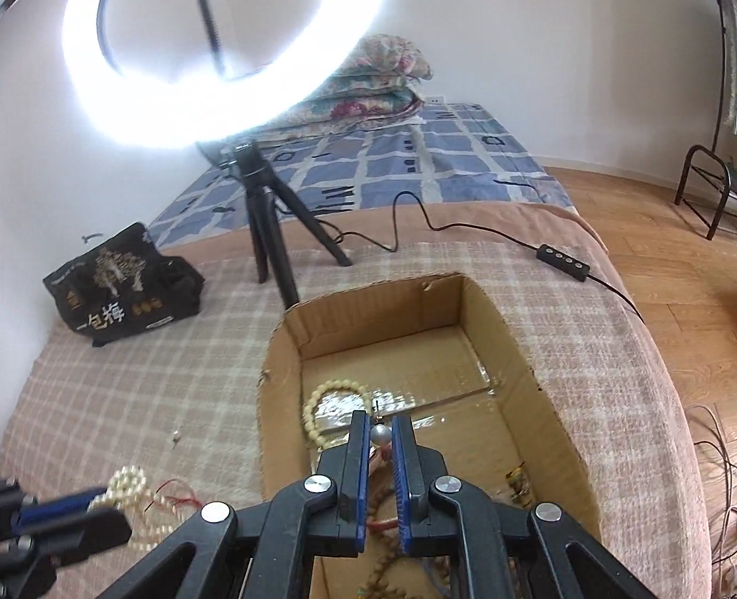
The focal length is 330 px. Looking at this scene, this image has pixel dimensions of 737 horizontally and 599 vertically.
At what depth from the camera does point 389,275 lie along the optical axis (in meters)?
0.375

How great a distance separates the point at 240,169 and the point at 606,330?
0.384 m

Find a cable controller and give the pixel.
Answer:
[562,263]

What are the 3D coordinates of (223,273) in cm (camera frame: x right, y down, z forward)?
(-20.8, -4.1, 44.3)

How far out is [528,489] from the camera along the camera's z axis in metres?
0.175

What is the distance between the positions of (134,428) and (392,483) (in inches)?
10.98

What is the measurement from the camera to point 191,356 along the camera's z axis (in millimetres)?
335

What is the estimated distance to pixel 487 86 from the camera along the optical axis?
1183mm

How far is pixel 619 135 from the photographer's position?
3.771ft

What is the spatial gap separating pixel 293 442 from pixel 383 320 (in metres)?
0.130

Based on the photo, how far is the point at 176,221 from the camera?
27.57 inches

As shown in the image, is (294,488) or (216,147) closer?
(294,488)

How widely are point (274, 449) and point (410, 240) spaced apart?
31.1cm

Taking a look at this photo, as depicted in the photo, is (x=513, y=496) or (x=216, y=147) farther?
(x=216, y=147)

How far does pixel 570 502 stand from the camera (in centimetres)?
13.7

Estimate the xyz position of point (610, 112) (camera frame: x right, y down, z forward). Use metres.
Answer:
(1.159, -0.960, 1.085)

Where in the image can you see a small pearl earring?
(381,434)

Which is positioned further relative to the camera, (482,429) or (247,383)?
(247,383)

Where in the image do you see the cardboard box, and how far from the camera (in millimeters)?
(279, 369), 244 millimeters

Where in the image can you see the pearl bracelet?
(129, 489)

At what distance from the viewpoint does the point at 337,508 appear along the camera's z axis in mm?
69
